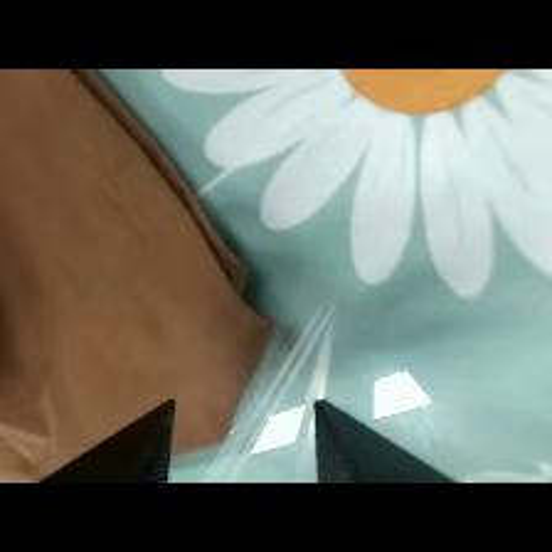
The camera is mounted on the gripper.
Could you estimate how far the spot at pixel (x=388, y=422) is from the camera? Tell me briefly.
Answer: It's 16.9 centimetres away.
Distance from camera to the spot at pixel (x=161, y=240) minus distance to the spot at pixel (x=417, y=218): what is it? Tell me briefly.
Answer: 3.4 centimetres, approximately.
Would the spot at pixel (x=427, y=267) be more than 7 centimetres from the camera in this shot? Reply YES or NO.
Answer: YES
how far away is the spot at pixel (x=161, y=240) from the spot at pixel (x=262, y=267)
Tell me briefly.
Answer: About 3.1 centimetres.
Looking at this photo, what's the depth of the spot at pixel (x=262, y=267)? Tell me briefly.
Answer: That's 15.7 centimetres.
